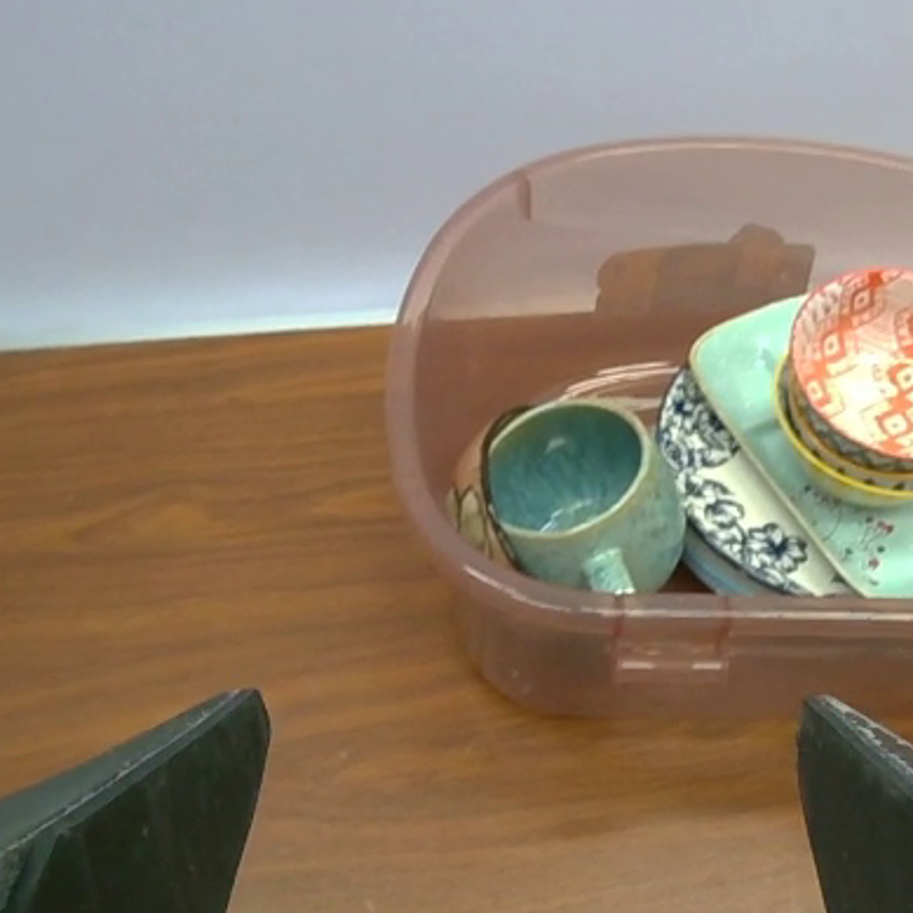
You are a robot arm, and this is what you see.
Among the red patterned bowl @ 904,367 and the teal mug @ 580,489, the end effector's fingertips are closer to the teal mug.
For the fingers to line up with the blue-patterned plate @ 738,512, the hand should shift 4.1 in to the right.
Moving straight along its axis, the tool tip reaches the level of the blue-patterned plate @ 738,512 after 11.8 in.
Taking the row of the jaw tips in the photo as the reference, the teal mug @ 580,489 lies above it.
